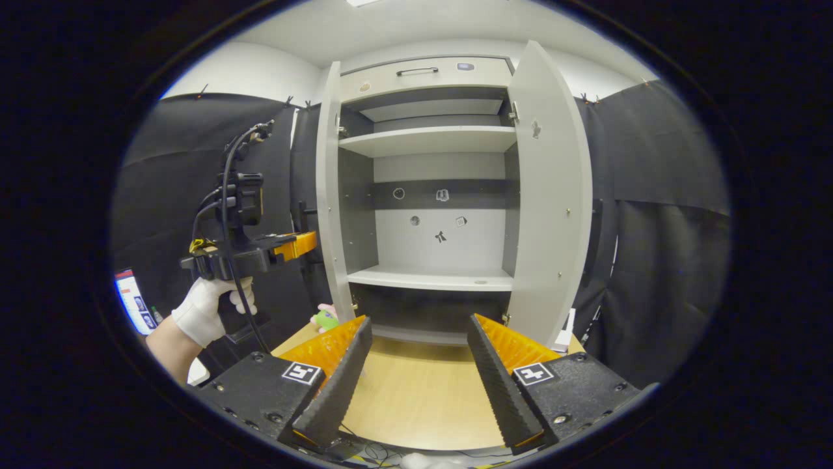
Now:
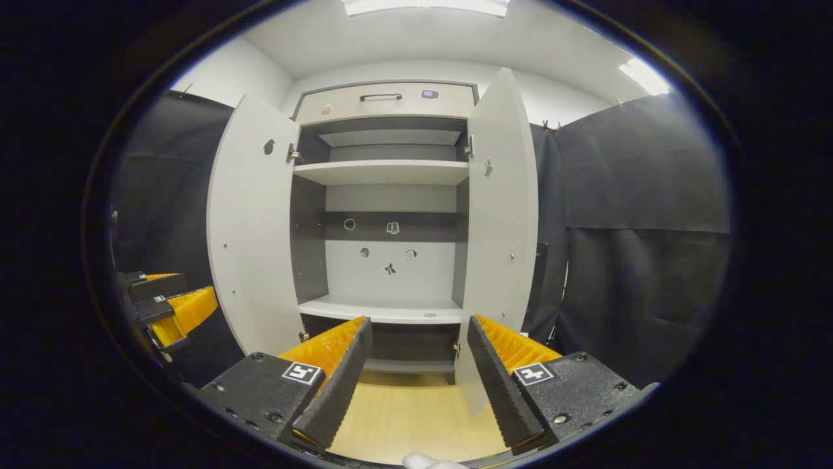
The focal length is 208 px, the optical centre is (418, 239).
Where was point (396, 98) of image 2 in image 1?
[432, 71]
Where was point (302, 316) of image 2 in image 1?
[351, 287]
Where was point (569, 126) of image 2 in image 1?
[607, 99]
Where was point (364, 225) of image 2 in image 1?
[414, 194]
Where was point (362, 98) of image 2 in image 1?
[398, 73]
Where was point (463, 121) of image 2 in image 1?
[503, 89]
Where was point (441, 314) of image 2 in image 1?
[492, 282]
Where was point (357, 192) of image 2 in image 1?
[405, 163]
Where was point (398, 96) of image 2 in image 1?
[435, 70]
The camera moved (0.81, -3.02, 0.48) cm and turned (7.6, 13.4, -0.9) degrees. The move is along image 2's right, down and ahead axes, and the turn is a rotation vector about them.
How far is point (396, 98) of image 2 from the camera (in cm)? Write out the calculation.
In image 1: (432, 71)
Lens distortion: too large to triangulate
Estimated depth ≈ 44.5 cm
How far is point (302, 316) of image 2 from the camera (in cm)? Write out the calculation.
In image 1: (351, 287)
Lens distortion: too large to triangulate
Estimated depth ≈ 53.2 cm
